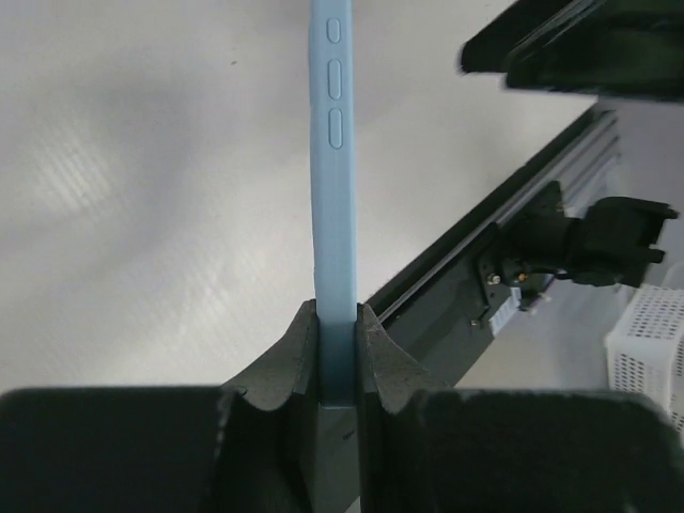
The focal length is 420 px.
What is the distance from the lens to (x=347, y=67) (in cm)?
11.9

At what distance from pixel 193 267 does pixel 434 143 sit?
0.833 feet

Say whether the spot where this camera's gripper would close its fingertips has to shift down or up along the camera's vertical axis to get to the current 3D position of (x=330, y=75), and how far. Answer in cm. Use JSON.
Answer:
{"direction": "up", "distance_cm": 7.0}

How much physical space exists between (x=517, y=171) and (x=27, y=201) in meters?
0.47

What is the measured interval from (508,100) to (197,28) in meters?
0.35

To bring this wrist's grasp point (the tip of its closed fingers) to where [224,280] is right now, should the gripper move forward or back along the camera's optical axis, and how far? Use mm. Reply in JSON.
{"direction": "forward", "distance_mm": 140}

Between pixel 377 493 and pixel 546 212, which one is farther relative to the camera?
pixel 546 212

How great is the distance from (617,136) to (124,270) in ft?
2.36

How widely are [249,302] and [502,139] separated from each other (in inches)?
13.51

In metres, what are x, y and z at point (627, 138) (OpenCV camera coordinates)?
(0.445, -0.196, 0.652)

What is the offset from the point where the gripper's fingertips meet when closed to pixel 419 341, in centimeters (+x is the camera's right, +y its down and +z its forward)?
(7.7, 6.2, 27.3)

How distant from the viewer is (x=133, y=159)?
244 millimetres

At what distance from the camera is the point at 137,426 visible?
0.03m

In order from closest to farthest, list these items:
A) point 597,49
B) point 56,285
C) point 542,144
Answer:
point 597,49 < point 56,285 < point 542,144

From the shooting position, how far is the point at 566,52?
0.458ft

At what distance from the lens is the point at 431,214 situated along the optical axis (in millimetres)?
414

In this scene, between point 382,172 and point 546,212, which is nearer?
point 382,172

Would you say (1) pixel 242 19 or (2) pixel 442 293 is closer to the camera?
(1) pixel 242 19

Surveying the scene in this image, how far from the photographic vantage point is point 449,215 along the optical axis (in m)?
0.43

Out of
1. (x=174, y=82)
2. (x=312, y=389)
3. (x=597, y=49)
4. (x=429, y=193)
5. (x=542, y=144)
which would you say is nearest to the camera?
(x=312, y=389)

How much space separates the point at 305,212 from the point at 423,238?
0.462 ft

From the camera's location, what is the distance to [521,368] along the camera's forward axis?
565 mm

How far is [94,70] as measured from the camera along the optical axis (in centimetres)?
22.6

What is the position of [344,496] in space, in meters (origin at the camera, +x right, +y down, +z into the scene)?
(0.000, 0.217, 0.388)

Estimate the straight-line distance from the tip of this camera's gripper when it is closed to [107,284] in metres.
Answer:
0.17

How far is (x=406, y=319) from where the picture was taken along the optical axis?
1.338 ft

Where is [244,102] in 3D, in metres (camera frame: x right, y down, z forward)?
(-0.068, -0.108, 0.280)
